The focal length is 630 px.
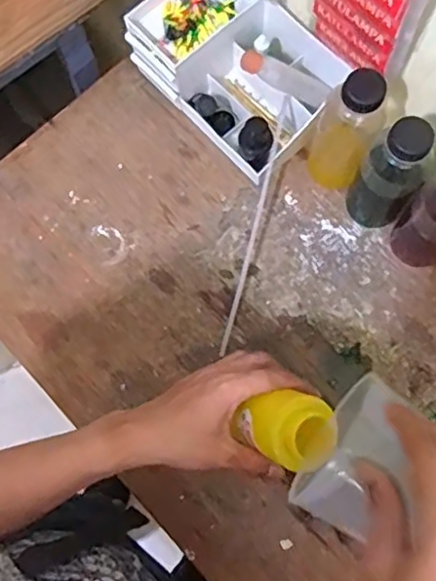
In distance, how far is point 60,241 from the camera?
761 mm

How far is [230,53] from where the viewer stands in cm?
76.1

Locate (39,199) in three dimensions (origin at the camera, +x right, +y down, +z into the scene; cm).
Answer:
(-21.8, -11.2, 77.1)

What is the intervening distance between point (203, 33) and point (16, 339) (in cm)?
41.6

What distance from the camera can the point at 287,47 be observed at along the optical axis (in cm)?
77.2

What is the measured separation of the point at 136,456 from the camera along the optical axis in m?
0.50

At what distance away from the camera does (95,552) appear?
472 mm

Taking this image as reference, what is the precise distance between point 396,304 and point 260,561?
0.32 meters

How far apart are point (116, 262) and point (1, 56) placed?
0.903 feet

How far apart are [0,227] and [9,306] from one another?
0.10 meters

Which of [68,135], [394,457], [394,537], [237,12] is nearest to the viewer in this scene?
[394,537]

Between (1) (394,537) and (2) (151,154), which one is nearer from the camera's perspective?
(1) (394,537)

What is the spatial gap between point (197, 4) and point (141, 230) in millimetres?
272

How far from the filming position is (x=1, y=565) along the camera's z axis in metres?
0.38

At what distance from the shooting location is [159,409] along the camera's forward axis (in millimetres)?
523

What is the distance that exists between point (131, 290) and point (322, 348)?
23.3 centimetres

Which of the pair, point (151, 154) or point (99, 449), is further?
point (151, 154)

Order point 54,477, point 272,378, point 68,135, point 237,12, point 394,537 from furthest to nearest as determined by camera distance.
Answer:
1. point 68,135
2. point 237,12
3. point 272,378
4. point 54,477
5. point 394,537

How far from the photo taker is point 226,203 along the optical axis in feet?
2.52

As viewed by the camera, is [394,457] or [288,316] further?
[288,316]

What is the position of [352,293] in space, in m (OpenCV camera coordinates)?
(0.158, 0.004, 0.738)

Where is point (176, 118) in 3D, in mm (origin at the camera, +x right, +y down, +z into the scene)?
(-53, -219, 796)

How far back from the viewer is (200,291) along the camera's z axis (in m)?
0.75
